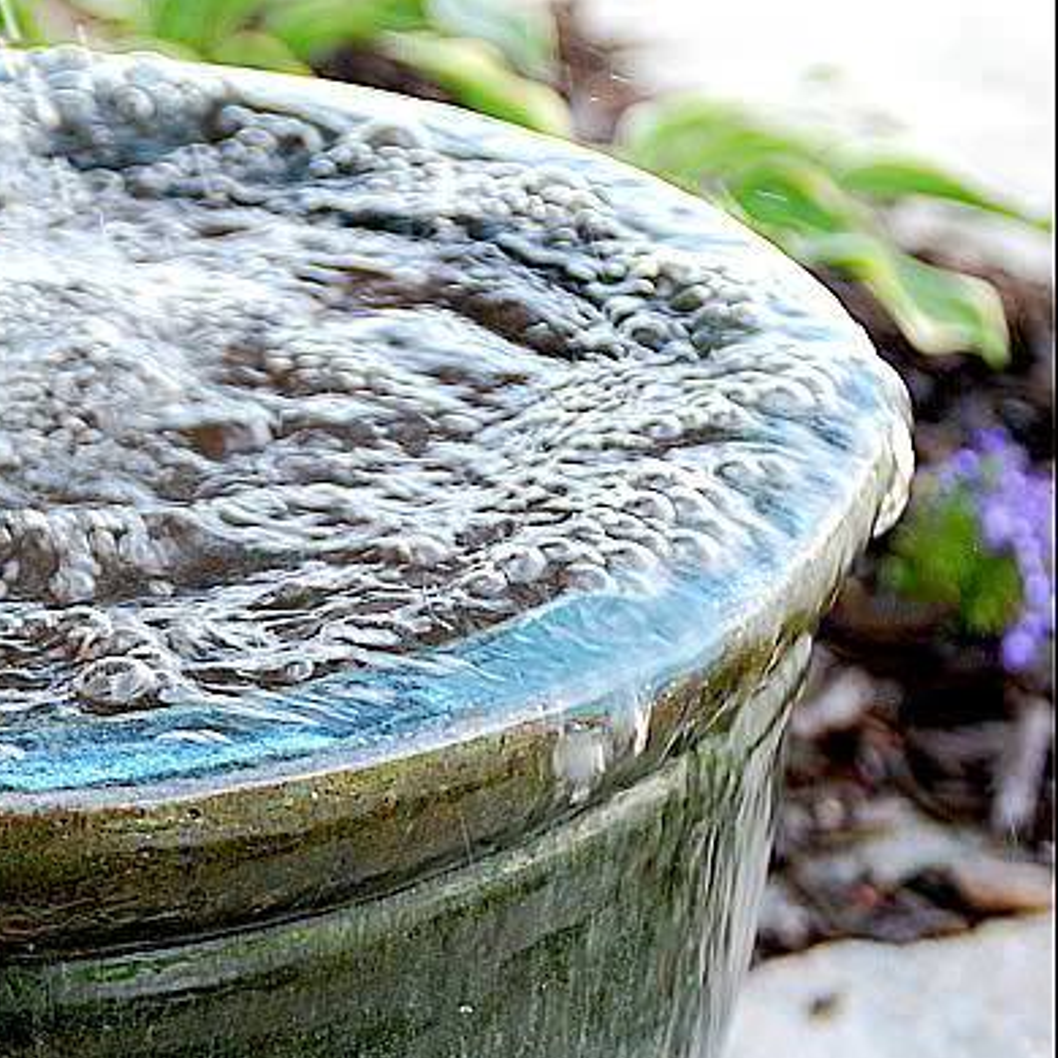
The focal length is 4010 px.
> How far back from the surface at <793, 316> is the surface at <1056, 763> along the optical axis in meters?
0.72 meters
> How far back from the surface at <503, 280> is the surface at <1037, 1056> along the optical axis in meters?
0.45 meters
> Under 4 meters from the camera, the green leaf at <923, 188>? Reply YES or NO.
YES
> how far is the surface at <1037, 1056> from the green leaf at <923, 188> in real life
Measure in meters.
0.48 meters
